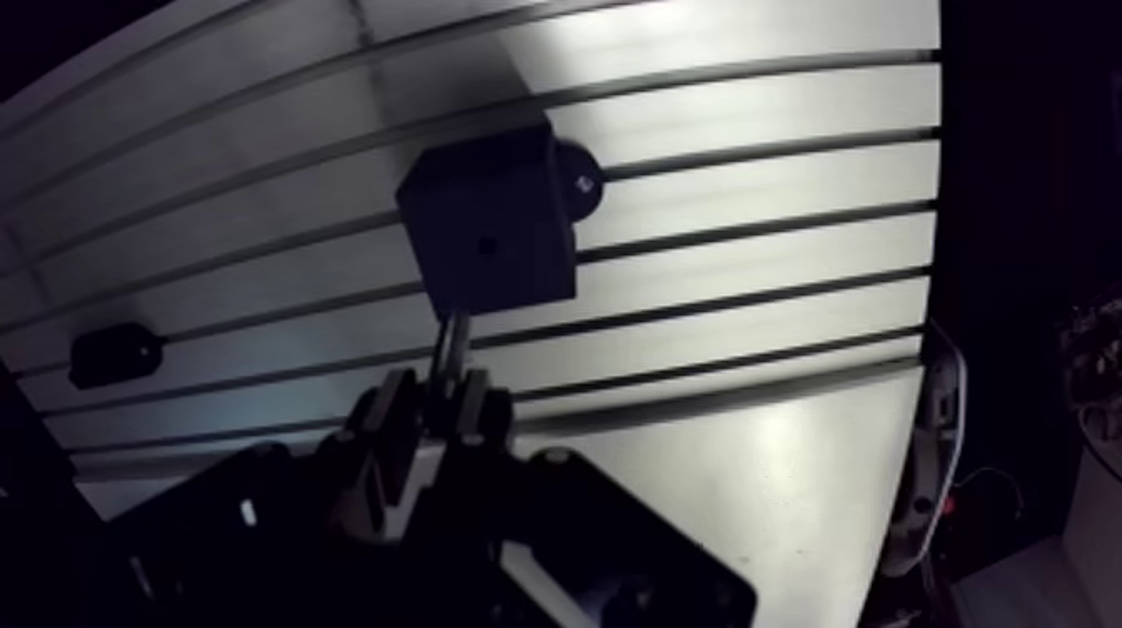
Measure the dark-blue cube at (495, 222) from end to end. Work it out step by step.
Real span: about 7.5 cm
Edges: (412, 239), (563, 210)
Apparent span = sqrt((563 - 412)^2 + (239 - 210)^2) = 154 px
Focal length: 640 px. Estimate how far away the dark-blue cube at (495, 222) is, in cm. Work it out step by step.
Distance = focal length * real span / apparent span = 640 * 7.5 / 154 = 31.2 cm
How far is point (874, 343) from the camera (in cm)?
42.5
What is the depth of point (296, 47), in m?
0.314
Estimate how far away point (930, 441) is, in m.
0.464
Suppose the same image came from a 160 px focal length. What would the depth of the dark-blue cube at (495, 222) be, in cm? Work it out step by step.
Distance = focal length * real span / apparent span = 160 * 7.5 / 154 = 7.8 cm
